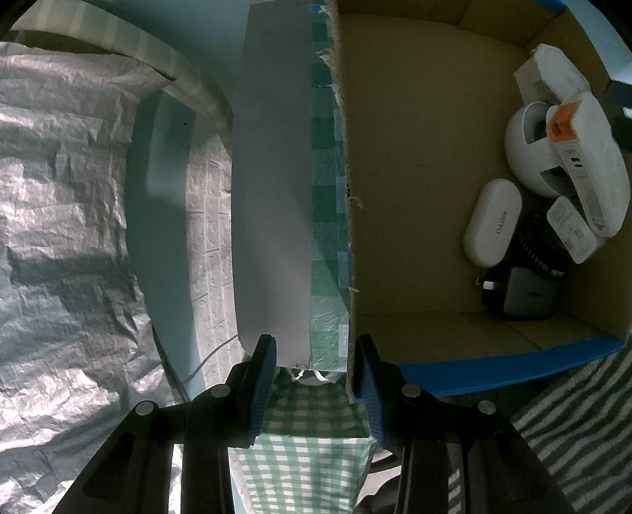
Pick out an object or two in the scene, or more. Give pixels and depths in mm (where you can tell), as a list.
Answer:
- round white holder (522,145)
- cardboard box (420,167): 185 mm
- dark charger (526,294): 149 mm
- striped fabric (577,412)
- white oval case (492,222): 160 mm

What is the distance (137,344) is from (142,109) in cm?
37.7

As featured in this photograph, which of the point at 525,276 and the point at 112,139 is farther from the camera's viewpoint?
the point at 112,139

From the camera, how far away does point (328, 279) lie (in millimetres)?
207

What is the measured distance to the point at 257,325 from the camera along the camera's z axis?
21.8 centimetres

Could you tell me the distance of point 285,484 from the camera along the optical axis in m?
0.633

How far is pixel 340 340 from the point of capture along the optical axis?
0.693 ft

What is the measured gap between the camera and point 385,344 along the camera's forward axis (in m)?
0.144

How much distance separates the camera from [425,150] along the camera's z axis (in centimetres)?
18.2

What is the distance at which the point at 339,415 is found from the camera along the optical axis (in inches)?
26.15

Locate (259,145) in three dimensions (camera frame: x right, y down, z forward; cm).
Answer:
(-4.6, -9.4, 20.0)

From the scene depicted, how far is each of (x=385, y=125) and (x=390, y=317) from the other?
15.2 cm

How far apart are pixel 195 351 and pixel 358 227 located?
0.521 meters

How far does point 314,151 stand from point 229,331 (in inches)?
25.05

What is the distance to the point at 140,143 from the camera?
33.7 cm

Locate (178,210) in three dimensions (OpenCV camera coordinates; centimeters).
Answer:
(-27.6, -9.8, 46.8)

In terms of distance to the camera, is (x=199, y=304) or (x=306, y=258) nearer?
(x=306, y=258)

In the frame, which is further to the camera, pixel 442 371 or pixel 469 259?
pixel 469 259
